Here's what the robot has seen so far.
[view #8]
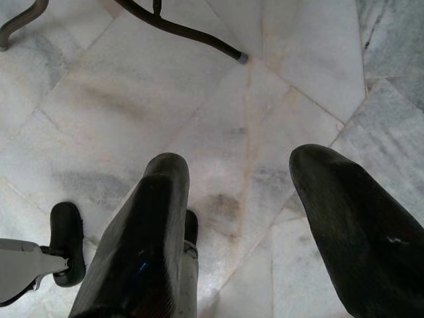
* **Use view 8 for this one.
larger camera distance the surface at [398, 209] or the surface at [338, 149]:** surface at [338, 149]
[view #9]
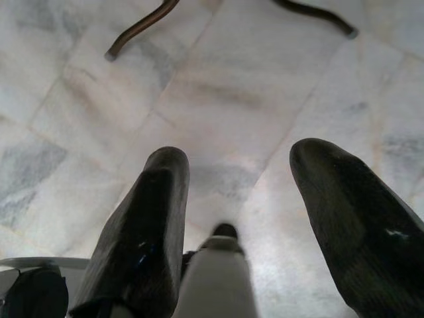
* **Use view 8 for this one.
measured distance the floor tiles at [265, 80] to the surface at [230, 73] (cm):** 8.8
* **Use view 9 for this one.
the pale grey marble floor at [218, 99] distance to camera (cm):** 66.4
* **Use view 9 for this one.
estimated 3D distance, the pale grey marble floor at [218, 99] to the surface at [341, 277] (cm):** 62.1
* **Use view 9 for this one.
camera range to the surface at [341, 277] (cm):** 6.8
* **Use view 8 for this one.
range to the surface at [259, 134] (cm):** 66.0
